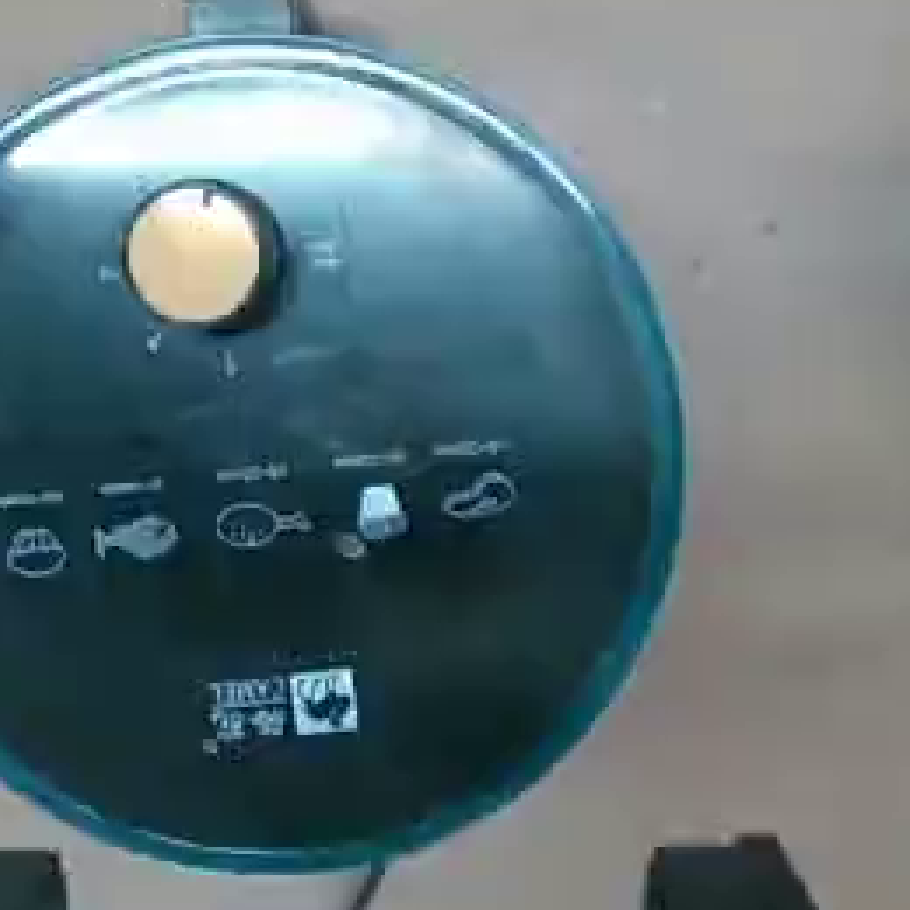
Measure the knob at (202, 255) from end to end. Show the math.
Actual span ≈ 3.3 cm
Edge pixels: (127, 255), (274, 255)
Apparent span = 274 - 127 = 147 px
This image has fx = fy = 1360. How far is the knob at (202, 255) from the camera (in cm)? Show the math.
Distance from the camera = focal length * actual span / apparent span = 1360 * 3.3 / 147 = 30.5 cm
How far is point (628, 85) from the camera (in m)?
0.575
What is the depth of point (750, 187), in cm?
57.8
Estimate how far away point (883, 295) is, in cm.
58.2
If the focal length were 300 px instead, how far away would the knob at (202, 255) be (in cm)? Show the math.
Distance from the camera = focal length * actual span / apparent span = 300 * 3.3 / 147 = 6.7 cm
